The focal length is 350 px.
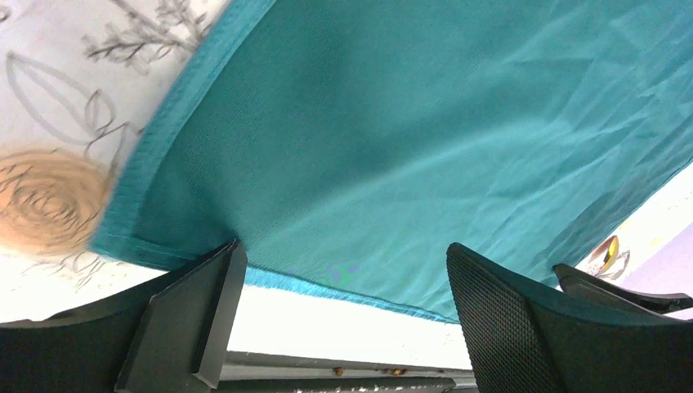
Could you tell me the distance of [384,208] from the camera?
18.4 centimetres

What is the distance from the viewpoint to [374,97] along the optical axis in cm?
13.9

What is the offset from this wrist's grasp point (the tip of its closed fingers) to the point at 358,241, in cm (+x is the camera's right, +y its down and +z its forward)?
(0.8, 0.3, 4.1)

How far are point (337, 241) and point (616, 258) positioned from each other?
1.774 ft

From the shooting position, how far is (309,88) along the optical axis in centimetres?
12.3

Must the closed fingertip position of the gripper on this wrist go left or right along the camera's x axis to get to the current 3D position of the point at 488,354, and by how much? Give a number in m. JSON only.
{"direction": "right", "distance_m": 0.043}

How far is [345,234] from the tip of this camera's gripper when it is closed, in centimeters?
3.3

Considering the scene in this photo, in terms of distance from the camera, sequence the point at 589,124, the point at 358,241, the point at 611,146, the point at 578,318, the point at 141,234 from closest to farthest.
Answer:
the point at 578,318 < the point at 141,234 < the point at 358,241 < the point at 589,124 < the point at 611,146

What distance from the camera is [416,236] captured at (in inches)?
8.50

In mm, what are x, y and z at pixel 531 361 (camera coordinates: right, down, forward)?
(41, 36, 78)

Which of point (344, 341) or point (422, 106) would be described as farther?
point (344, 341)

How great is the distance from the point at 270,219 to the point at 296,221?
0.042 feet

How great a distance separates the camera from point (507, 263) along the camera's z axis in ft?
1.05

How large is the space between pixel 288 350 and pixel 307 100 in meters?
0.17

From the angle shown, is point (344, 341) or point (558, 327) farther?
point (344, 341)

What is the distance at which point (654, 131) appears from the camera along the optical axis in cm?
30.3

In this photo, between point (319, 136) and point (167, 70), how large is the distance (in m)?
0.06

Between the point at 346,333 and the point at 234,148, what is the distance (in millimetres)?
173

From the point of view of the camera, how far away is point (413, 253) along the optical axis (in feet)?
0.74

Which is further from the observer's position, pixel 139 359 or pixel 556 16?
pixel 556 16

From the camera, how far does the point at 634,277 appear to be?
2.341 ft

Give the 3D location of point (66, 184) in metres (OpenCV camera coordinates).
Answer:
(-0.084, -0.005, 0.104)

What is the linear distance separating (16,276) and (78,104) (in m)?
0.06

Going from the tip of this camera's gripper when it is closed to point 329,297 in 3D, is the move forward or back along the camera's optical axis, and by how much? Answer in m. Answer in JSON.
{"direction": "forward", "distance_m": 0.060}

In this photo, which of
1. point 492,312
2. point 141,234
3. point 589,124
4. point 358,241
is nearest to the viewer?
point 492,312

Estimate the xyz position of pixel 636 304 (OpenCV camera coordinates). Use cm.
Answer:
(28.9, 10.5, 34.8)

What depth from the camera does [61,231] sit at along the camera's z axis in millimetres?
112
